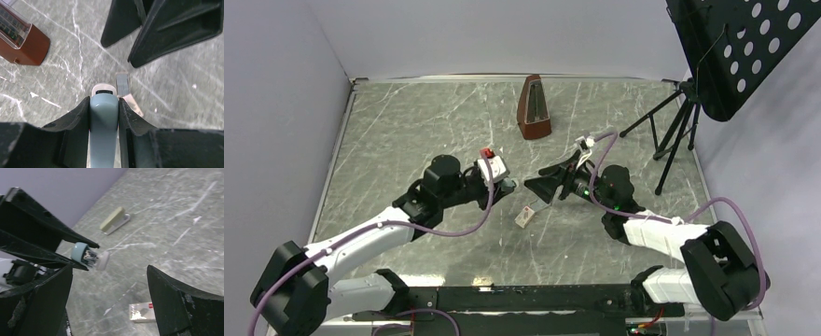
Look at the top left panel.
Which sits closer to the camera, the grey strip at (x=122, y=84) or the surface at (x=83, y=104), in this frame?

It's the surface at (x=83, y=104).

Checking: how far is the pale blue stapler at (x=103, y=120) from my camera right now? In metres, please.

Somewhere near 0.123m.

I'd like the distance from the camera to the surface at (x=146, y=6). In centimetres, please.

It's about 18.6cm away.

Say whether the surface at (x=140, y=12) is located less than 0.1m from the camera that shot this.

no

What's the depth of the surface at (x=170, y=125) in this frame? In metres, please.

It's roughly 0.282m from the lens.

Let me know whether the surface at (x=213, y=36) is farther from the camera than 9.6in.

no

